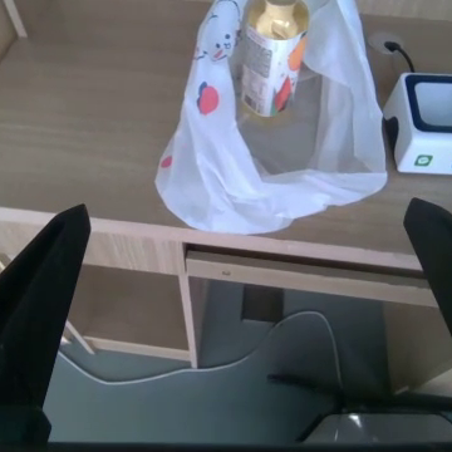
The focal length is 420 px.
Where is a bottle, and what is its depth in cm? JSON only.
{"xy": [266, 26], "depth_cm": 46.0}
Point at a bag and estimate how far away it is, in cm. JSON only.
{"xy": [250, 175], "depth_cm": 36.7}
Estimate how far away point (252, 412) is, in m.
1.037
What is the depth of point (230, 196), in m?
0.394
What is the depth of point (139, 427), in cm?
102.7
